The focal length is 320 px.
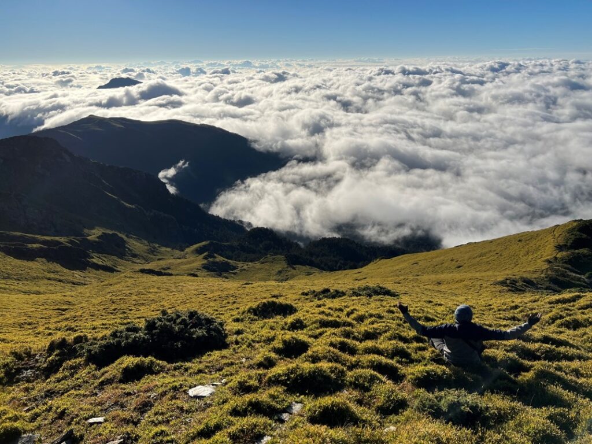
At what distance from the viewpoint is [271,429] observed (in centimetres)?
989

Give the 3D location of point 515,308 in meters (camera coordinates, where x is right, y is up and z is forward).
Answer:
(18.59, -7.30, 26.97)

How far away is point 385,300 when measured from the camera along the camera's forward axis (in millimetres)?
28953

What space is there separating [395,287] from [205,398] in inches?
1587

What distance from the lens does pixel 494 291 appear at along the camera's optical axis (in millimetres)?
48438

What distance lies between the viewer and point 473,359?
13.5 meters

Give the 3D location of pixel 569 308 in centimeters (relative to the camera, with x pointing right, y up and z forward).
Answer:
(2071, -654, 2414)

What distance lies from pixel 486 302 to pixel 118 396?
1212 inches

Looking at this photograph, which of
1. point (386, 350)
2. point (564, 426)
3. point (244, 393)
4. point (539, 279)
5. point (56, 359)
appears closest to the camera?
point (564, 426)

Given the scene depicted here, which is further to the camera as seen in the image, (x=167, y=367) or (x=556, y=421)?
(x=167, y=367)

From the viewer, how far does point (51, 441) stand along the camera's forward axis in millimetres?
11117

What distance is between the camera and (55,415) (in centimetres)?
1280

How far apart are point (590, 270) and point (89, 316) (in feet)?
335

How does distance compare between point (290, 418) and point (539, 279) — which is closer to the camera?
point (290, 418)

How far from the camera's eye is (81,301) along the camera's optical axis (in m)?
67.7

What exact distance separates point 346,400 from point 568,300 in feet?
85.3

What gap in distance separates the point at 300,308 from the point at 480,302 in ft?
57.8

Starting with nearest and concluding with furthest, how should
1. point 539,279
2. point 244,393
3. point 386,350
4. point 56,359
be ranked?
point 244,393 < point 386,350 < point 56,359 < point 539,279

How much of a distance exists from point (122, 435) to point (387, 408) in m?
9.06

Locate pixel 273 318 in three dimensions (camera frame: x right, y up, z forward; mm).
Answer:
(-1773, -7667, 25422)

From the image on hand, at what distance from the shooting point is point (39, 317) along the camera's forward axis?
4716 cm

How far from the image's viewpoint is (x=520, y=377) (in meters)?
12.8
